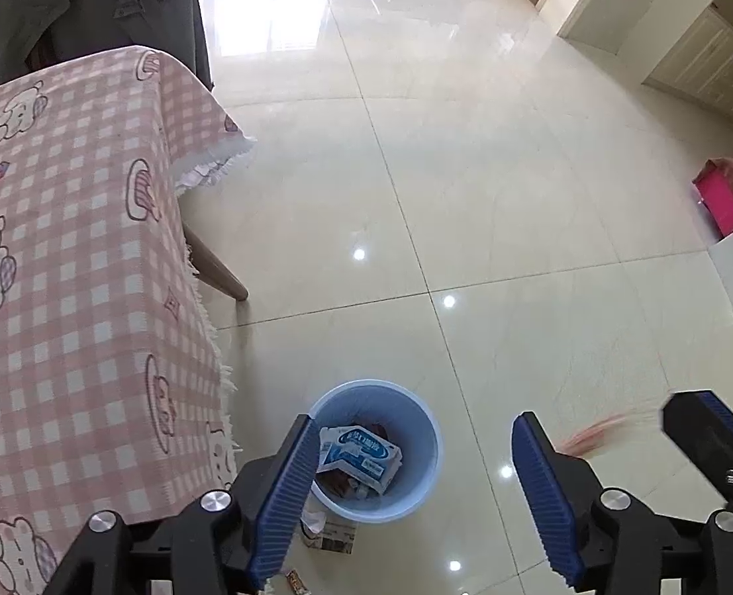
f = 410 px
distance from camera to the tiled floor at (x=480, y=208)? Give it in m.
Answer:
~1.241 m
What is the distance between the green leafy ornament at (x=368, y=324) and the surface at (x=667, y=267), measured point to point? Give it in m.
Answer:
There isn't a green leafy ornament in this view.
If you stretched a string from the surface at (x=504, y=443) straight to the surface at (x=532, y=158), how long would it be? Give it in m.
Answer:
~1.063 m
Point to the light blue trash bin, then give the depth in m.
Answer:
(x=420, y=440), 0.717 m
